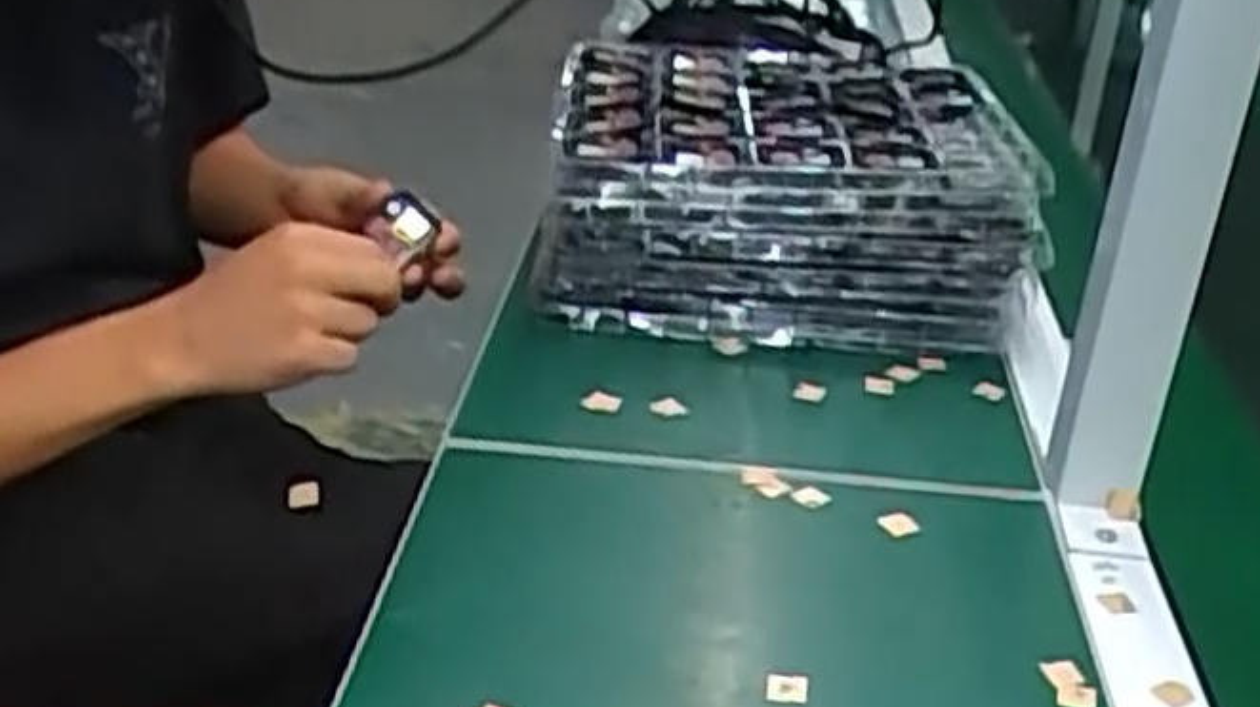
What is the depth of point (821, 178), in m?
0.856
